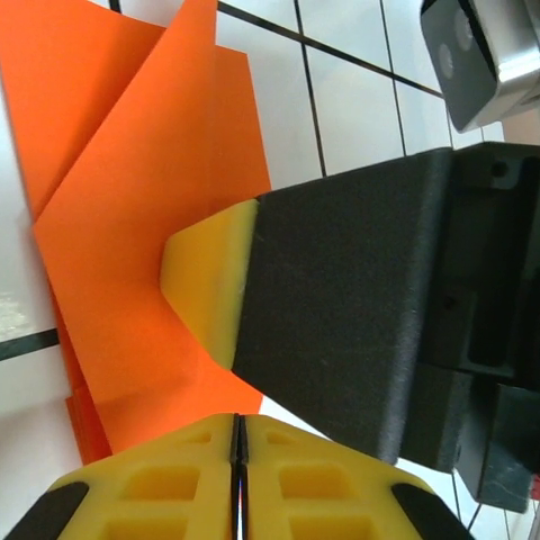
Along the gripper's axis, how far is the orange paper sheet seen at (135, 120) ahead of the jaws, in mm? 60mm more.
To point the jaws dead-on at the orange paper sheet, how much should they move horizontally and vertically in the gripper's frame, in mm? 29mm left and 55mm up.
